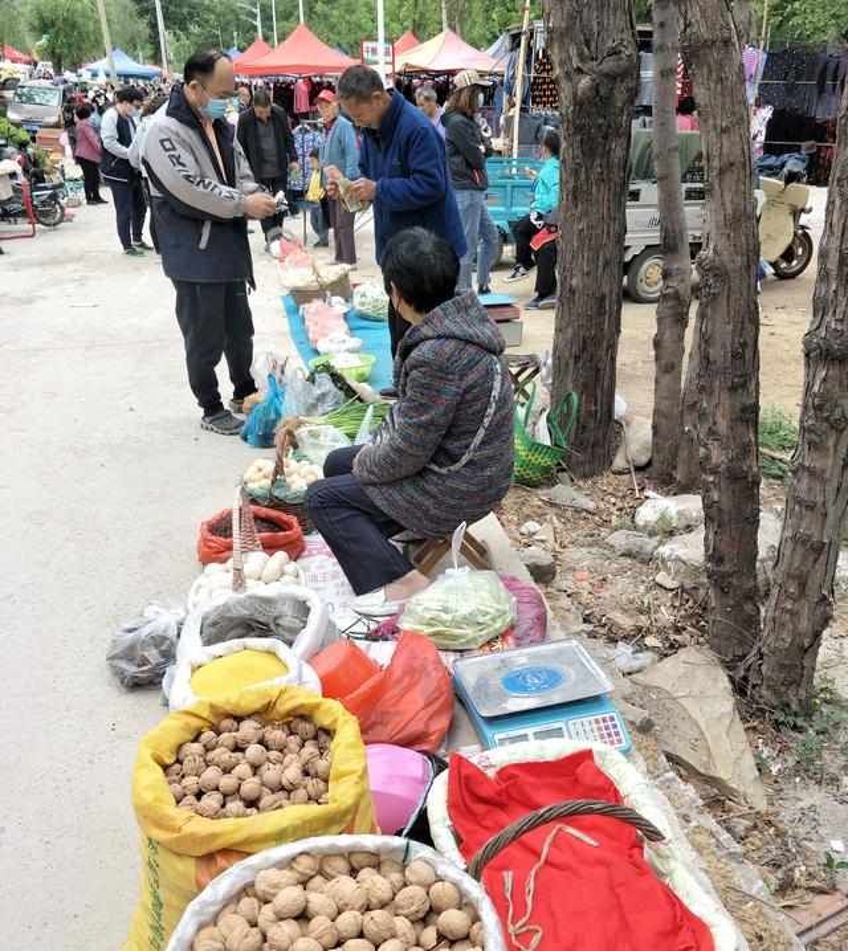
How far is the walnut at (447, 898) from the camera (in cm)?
152.4
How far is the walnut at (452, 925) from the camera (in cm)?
147.1
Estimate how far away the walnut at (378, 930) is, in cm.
144.8
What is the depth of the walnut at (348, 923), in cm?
144.4
